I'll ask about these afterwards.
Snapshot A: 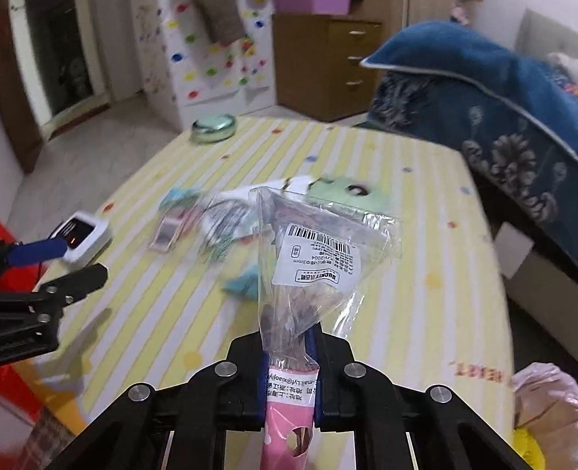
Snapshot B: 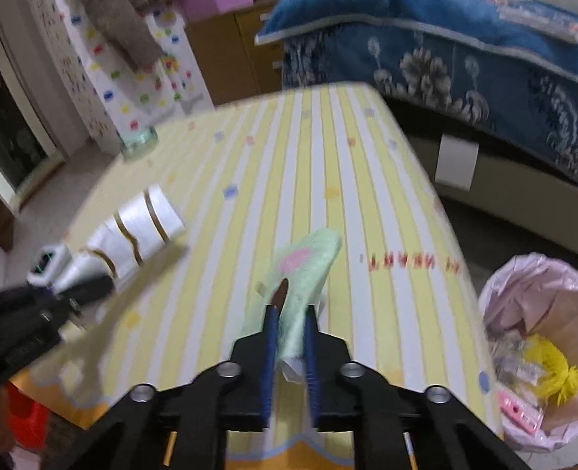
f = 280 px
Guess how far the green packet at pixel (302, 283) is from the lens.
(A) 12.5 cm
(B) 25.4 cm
A

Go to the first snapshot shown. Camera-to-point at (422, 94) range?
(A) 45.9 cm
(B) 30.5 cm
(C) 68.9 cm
A

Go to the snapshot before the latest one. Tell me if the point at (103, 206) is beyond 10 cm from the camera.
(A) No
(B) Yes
B

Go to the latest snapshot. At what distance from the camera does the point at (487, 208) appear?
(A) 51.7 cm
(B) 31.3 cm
A

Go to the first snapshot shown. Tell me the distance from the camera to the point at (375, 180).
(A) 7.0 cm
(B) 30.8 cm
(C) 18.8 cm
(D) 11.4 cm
B

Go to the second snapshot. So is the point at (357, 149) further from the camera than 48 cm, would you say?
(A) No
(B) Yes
A

